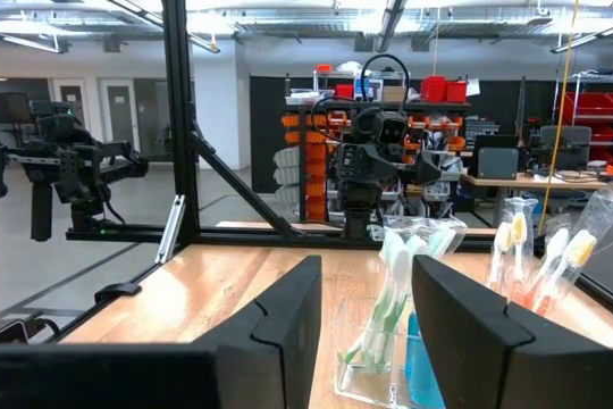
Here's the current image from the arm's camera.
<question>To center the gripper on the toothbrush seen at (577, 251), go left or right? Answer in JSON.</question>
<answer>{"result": "right"}</answer>
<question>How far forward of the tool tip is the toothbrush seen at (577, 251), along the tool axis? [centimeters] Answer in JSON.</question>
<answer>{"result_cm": 18.9}</answer>
